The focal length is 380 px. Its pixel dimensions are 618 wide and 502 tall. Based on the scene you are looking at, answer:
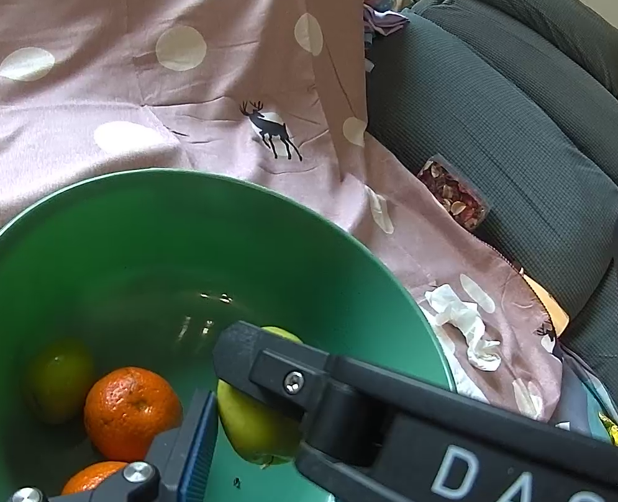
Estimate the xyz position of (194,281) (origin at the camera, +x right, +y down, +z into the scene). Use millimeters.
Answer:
(-64, 16, 205)

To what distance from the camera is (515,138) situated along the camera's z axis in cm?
58.2

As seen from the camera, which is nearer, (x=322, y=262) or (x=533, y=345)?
(x=322, y=262)

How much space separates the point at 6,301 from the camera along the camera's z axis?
0.361ft

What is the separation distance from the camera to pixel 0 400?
0.10 m

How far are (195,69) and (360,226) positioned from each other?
282mm

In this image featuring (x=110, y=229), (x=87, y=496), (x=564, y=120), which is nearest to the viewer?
(x=87, y=496)

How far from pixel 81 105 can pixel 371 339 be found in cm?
35.5

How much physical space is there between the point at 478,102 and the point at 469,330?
1.515 feet

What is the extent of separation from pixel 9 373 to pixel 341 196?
40.4 cm

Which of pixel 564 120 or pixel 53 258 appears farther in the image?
pixel 564 120

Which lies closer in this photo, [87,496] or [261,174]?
[87,496]

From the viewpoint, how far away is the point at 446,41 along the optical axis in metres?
0.67

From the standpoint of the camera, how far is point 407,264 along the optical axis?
1.394ft

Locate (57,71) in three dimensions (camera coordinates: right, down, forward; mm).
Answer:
(-266, -211, 319)

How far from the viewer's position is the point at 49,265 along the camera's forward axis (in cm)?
13.6

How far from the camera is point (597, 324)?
1.805ft

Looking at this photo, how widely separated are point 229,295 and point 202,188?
0.06 meters

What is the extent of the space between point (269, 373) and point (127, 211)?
124 millimetres

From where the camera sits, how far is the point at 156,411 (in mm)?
128

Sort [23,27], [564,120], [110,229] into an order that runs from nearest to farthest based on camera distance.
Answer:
1. [110,229]
2. [23,27]
3. [564,120]

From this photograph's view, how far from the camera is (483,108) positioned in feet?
1.99

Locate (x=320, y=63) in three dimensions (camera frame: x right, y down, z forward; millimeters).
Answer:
(21, -279, 516)
